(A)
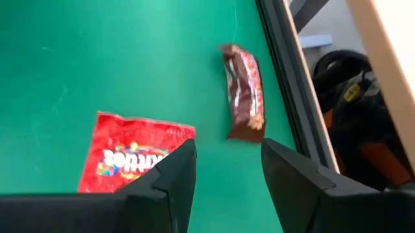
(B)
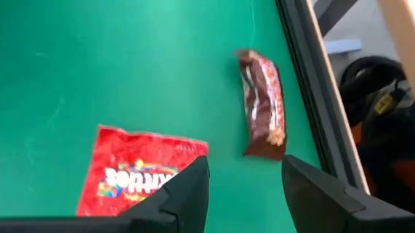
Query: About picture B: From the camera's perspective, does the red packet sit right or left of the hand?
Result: Left
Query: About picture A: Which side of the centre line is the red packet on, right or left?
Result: Left
